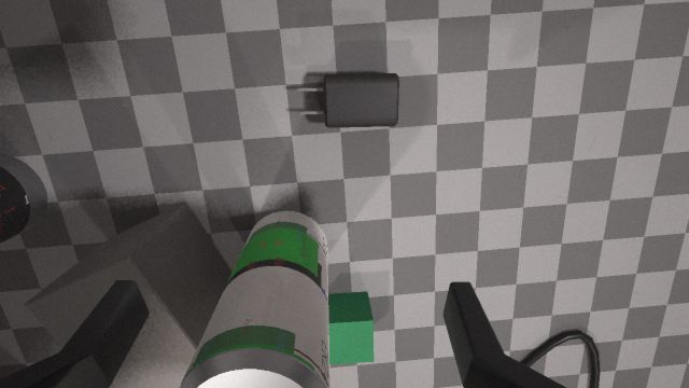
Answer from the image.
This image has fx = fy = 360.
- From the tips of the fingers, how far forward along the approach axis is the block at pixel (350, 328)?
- 0.063 meters.
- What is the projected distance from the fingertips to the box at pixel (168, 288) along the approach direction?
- 0.040 meters.
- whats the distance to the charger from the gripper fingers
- 0.113 meters.
